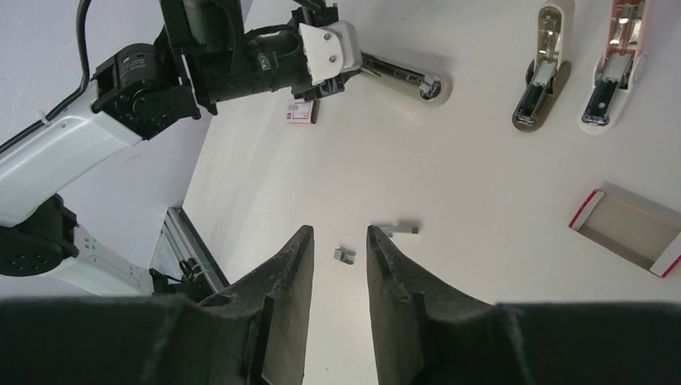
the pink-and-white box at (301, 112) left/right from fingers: Left: 6.3 centimetres
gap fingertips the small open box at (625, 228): 25.0 centimetres
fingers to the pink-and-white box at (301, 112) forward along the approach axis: 36.7 centimetres
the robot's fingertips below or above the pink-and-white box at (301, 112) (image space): Below
